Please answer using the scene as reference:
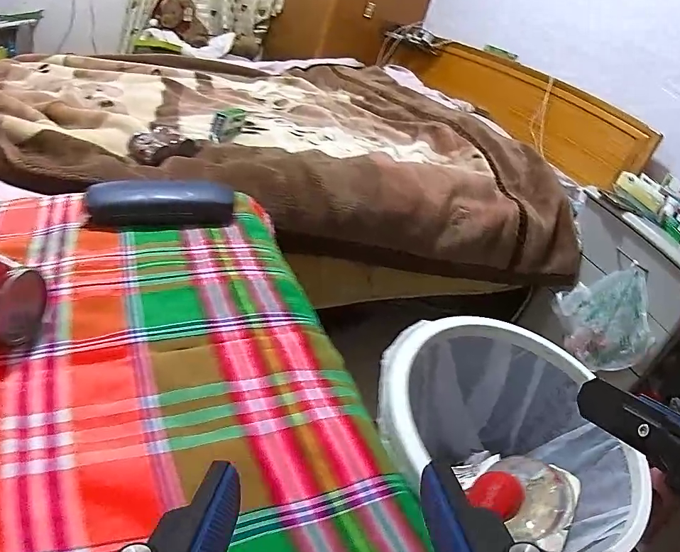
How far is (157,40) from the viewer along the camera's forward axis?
6.615 feet

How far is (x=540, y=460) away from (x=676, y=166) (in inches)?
50.01

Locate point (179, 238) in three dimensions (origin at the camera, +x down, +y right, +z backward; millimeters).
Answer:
(-36, -139, -364)

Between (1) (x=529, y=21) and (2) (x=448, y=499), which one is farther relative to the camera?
(1) (x=529, y=21)

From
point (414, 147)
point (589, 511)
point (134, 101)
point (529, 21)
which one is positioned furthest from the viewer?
point (529, 21)

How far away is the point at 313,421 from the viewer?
237mm

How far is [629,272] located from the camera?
852 mm

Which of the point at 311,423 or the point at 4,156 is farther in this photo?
the point at 4,156

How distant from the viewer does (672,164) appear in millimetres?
1092

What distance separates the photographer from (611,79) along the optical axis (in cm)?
125.0

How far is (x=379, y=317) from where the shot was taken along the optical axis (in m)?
1.172

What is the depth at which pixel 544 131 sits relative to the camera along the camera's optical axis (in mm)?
1400

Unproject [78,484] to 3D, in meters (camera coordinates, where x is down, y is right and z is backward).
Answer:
(0.095, -0.128, -0.165)

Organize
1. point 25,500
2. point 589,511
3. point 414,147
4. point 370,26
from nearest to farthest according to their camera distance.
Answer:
point 25,500, point 589,511, point 414,147, point 370,26

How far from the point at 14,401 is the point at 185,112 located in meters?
0.931

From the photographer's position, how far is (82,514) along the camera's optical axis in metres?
0.154

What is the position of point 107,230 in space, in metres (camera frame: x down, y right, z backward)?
(-0.048, -0.205, -0.350)

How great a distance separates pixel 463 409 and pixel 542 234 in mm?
700

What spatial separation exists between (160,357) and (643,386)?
3.461 feet

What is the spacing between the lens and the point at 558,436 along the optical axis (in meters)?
0.372

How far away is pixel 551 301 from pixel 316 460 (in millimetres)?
1032

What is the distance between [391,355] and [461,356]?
0.100 m

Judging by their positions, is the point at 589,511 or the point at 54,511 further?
the point at 589,511
